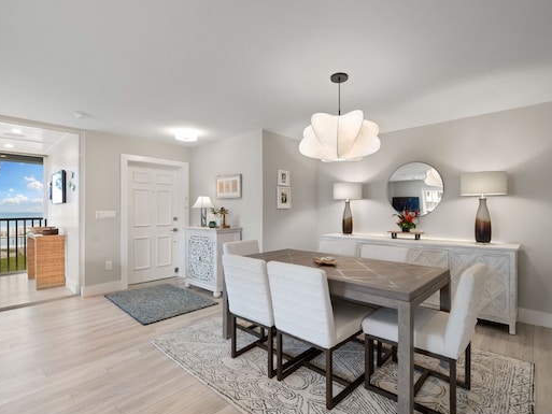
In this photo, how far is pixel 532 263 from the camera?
2.81 metres

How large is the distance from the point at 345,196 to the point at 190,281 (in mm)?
2666

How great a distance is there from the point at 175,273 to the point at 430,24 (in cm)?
510

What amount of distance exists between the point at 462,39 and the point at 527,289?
2.67 metres

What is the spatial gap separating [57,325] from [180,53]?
9.88 feet

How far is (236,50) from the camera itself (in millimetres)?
2085

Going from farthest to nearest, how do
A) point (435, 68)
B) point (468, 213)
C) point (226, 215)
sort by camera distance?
point (226, 215) → point (468, 213) → point (435, 68)

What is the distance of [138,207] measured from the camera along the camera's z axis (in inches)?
193

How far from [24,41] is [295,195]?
323 cm

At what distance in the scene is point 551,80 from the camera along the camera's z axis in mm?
2287

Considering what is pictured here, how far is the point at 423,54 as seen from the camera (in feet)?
6.55

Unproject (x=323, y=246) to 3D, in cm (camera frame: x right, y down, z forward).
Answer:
(55, 45, 320)

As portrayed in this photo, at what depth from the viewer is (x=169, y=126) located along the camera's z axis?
4.03 meters

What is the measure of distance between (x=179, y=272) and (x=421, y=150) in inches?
174

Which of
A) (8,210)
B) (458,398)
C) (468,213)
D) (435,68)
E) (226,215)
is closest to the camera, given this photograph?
(458,398)

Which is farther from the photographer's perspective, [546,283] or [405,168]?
[405,168]

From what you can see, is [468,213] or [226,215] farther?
[226,215]

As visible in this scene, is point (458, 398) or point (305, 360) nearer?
point (458, 398)

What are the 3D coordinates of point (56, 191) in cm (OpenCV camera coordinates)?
(-364, -25, 519)

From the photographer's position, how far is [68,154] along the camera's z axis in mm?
4854

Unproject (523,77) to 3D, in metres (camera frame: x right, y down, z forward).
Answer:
(2.12, -1.10, 2.28)

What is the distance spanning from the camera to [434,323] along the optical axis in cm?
174

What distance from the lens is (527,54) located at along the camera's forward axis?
6.35 ft
